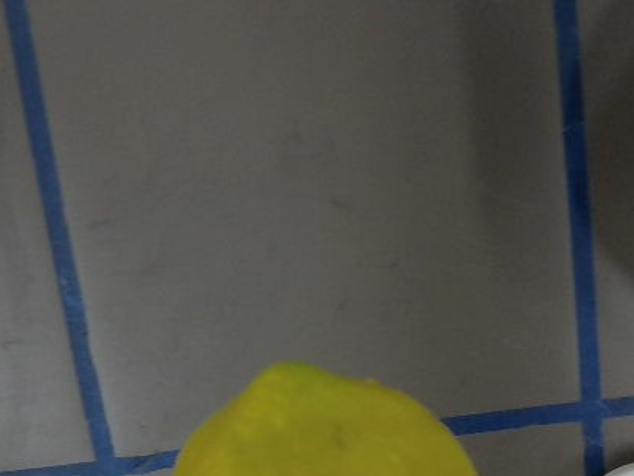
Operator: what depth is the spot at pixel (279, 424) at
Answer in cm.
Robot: Maybe 12.9 centimetres.
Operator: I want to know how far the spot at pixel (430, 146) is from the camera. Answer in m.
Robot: I'd estimate 0.330 metres.
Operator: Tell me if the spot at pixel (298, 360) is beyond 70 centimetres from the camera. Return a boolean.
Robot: false
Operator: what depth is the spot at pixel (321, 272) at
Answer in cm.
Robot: Maybe 33.6 centimetres.
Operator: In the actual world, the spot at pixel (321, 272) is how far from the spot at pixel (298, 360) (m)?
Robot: The distance is about 0.044 metres.
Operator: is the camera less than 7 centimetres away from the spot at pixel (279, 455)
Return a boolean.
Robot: false
